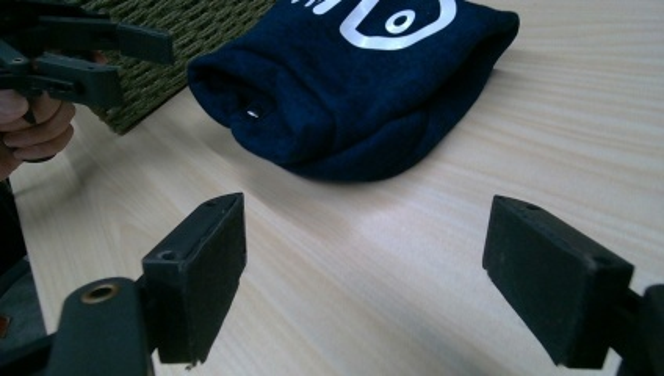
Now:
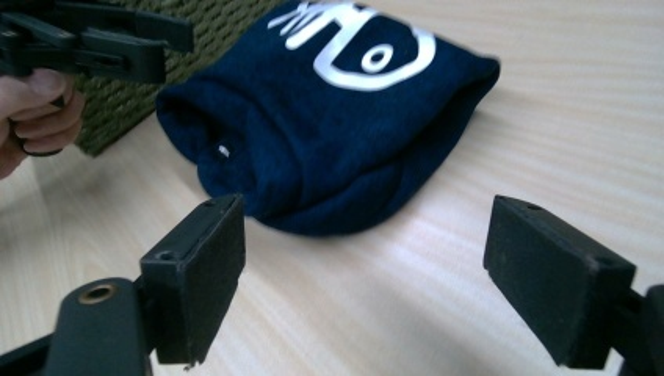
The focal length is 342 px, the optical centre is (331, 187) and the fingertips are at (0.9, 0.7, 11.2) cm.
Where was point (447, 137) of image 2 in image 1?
[469, 91]
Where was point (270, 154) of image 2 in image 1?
[302, 107]
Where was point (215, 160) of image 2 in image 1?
[247, 119]
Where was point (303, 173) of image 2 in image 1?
[335, 118]
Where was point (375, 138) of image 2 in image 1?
[402, 86]
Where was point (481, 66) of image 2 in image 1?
[502, 19]
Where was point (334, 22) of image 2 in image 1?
out of view
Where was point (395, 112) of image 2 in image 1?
[421, 63]
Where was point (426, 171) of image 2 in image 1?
[451, 120]
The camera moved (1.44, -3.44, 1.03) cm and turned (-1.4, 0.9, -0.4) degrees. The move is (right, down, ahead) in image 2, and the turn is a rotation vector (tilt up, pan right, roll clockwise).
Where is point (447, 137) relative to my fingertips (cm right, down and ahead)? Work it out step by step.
Match in image 1: (469, 91)
Lens distortion: small
Corrected for the turn = (469, 91) rotated by (1.4, -0.9, 0.4) degrees = (464, 84)
Shift in y = 84 - 137 = -53 px
Pixels from centre = 84 - 187 = -103 px
Depth = (focal length * move down - pixels from centre * move ahead) / shift = (342 * (-3.44) - (-103) * 1.03) / (-53) = (-1176.48 - (-106.09)) / (-53) = -1070.39 / (-53) = 20.2 cm
Right of the camera = (x - centre x) * depth / focal length = (447 - 331) * 20.2 / 342 = 6.9 cm
Down from the camera = (y - centre y) * depth / focal length = (137 - 187) * 20.2 / 342 = -3.0 cm
Offset = (right, down, depth) - fingertips = (6.9, -3.0, 20.2) - (0.9, 0.7, 11.2) = (6.0, -3.7, 9.0) cm
Between the fingers? no
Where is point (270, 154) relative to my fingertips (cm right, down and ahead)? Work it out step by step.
Match in image 1: (302, 107)
Lens distortion: small
Corrected for the turn = (302, 107) rotated by (1.4, -0.9, 0.4) degrees = (297, 98)
Shift in y = 98 - 154 = -56 px
Pixels from centre = 98 - 187 = -89 px
Depth = (focal length * move down - pixels from centre * move ahead) / shift = (342 * (-3.44) - (-89) * 1.03) / (-56) = (-1176.48 - (-91.67)) / (-56) = -1084.81 / (-56) = 19.4 cm
Right of the camera = (x - centre x) * depth / focal length = (270 - 331) * 19.4 / 342 = -3.5 cm
Down from the camera = (y - centre y) * depth / focal length = (154 - 187) * 19.4 / 342 = -1.9 cm
Offset = (right, down, depth) - fingertips = (-3.5, -1.9, 19.4) - (0.9, 0.7, 11.2) = (-4.4, -2.6, 8.2) cm
Between the fingers? no
